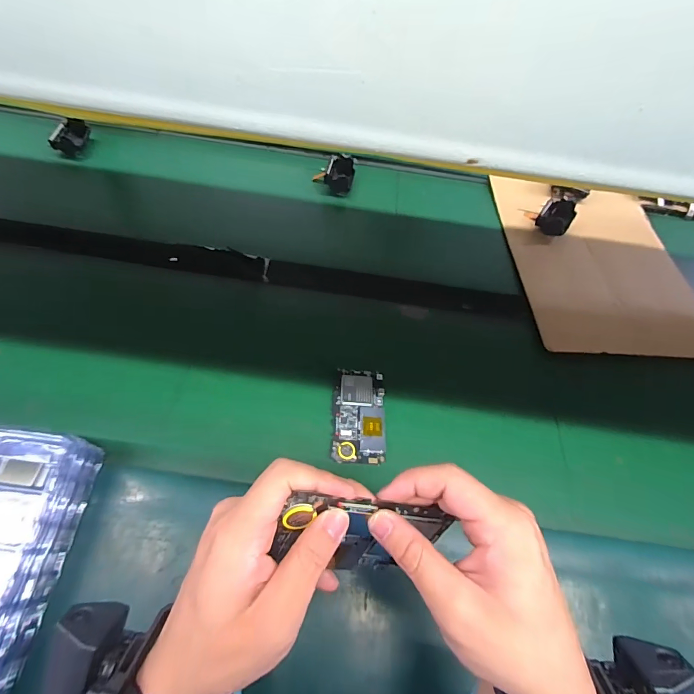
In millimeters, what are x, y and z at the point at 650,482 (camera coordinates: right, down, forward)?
(420, 187, 555)

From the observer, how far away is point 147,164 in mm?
745

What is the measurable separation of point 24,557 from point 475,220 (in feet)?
2.57

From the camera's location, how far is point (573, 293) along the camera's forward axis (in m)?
0.65

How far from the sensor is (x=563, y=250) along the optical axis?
2.301ft

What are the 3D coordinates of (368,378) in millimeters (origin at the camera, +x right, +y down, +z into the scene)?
(28, 42, 520)

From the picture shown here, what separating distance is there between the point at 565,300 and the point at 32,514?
74.9 cm

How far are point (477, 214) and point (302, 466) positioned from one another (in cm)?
66.3

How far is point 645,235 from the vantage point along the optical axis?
0.71 meters

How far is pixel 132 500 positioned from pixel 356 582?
25.5cm

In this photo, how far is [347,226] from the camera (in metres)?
0.65

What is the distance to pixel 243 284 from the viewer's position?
61.3cm

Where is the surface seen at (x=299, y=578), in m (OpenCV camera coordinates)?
(-0.026, 0.123, 0.205)

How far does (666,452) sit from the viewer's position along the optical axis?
555mm

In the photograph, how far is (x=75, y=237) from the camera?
61.9 cm

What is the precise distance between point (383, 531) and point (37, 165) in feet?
3.29

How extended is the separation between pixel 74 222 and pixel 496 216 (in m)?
0.92

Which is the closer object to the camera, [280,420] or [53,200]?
[280,420]

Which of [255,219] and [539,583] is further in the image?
[255,219]

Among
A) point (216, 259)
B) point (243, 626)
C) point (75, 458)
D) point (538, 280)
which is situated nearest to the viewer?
point (243, 626)

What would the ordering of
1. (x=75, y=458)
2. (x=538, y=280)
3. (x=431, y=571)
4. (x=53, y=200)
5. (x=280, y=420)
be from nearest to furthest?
1. (x=431, y=571)
2. (x=75, y=458)
3. (x=280, y=420)
4. (x=538, y=280)
5. (x=53, y=200)

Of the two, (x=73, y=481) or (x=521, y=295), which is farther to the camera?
(x=521, y=295)

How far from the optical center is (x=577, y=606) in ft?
1.36
